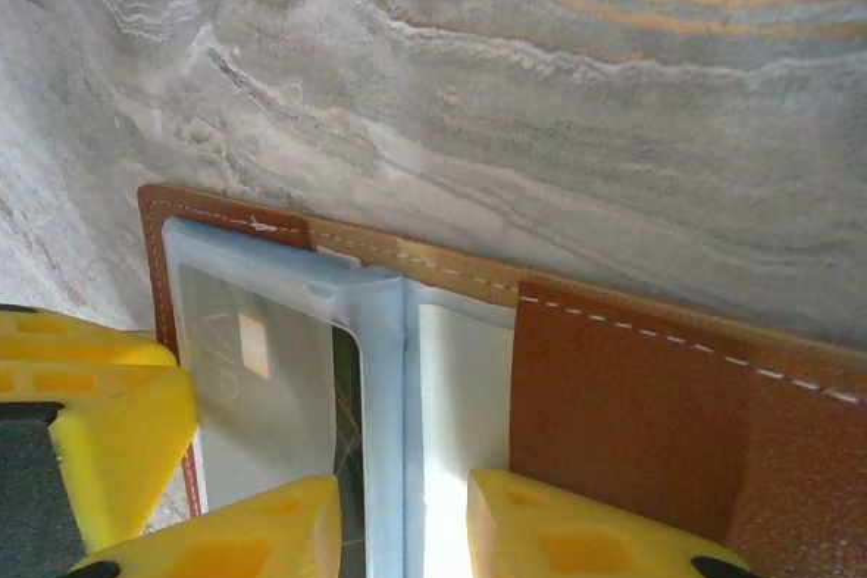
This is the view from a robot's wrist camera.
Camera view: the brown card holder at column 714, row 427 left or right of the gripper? Right, no doubt.
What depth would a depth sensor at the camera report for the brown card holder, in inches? Somewhere near 2.6 inches.
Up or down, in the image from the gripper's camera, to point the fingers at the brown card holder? Up.
